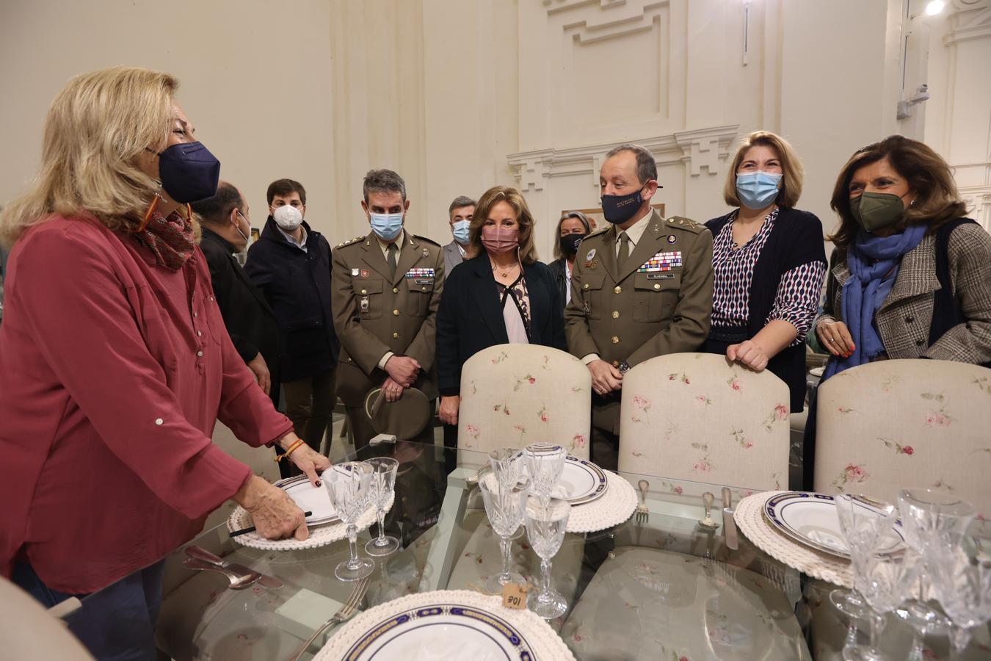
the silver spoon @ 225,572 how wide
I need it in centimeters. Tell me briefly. It's about 3.5 cm across.
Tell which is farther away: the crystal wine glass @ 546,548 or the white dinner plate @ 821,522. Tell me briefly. The white dinner plate lies farther out.
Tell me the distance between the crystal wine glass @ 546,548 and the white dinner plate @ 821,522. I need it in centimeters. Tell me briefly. Approximately 56.3 cm.
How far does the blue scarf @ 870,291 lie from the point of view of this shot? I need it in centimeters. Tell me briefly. Close to 169.9 cm.
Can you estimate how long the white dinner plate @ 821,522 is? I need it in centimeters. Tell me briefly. around 27.6 cm
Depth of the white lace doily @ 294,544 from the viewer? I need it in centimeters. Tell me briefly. That's 100.9 cm.
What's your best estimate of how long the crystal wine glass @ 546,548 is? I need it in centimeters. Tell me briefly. Approximately 19.5 cm.
